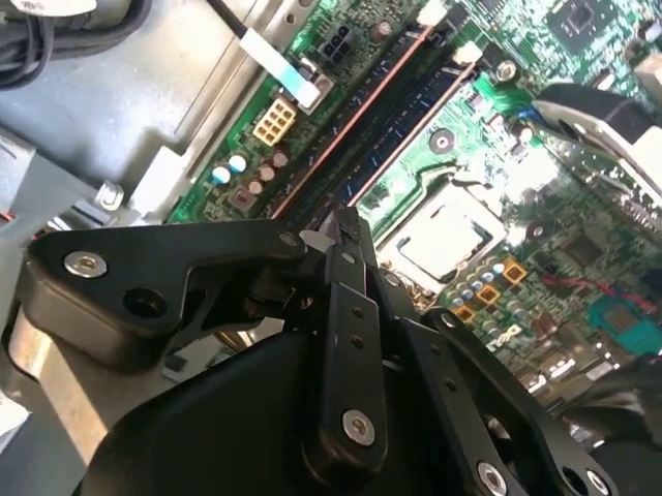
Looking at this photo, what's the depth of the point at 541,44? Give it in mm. 172
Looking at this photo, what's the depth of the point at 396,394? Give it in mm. 83
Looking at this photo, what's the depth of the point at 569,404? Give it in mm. 211
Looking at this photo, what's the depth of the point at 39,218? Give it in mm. 173
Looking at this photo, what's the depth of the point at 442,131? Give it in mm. 188
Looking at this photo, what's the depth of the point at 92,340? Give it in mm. 64
